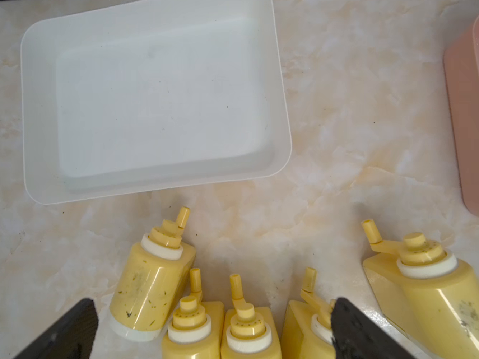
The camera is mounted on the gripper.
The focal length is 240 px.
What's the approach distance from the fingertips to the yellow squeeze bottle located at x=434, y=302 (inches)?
1.8 in

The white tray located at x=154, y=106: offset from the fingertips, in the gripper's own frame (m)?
Left: 0.069 m, up: 0.031 m, forward: 0.218 m

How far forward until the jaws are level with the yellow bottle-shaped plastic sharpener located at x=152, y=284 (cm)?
6.4 cm

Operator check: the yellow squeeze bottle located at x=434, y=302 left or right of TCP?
Right

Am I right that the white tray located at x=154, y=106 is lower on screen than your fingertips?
No

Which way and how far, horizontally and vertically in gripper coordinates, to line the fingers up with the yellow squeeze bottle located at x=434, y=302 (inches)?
Right: 5.8 in, down: 2.1 in

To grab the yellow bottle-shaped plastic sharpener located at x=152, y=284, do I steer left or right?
Left

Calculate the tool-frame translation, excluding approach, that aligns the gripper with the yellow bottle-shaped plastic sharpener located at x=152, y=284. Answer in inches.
Left: 1.8 in, down: 2.4 in

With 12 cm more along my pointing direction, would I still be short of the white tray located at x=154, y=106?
Yes

